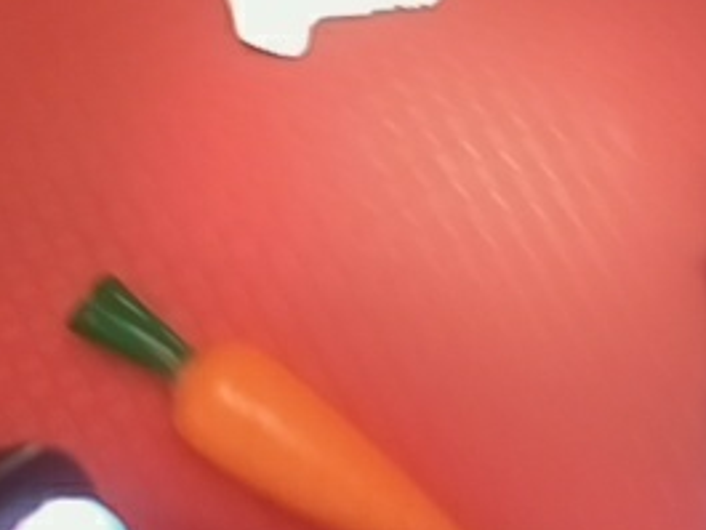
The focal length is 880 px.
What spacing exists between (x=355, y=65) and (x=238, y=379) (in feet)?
0.309

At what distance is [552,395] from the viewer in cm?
24.5

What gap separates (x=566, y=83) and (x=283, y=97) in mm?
82

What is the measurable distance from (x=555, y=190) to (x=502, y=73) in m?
0.038

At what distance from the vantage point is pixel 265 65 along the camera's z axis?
0.251 m

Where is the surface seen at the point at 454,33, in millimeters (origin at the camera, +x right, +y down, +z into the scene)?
(29, -68, 253)

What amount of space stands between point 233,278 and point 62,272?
46 mm

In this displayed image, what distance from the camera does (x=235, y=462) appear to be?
22.7 centimetres

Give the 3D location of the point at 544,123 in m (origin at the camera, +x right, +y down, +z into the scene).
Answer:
(0.055, -0.041, 0.251)

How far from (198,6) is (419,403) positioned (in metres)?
0.128

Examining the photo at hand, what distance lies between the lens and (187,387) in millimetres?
224

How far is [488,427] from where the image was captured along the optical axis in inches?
9.63

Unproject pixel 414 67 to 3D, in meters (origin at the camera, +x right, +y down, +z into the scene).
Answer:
(0.017, -0.057, 0.252)

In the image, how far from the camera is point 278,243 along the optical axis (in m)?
0.248

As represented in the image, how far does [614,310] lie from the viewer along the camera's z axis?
247 mm

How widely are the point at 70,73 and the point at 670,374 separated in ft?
0.622

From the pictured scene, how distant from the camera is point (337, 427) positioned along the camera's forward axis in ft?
0.758

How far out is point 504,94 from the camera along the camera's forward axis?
25.1 cm
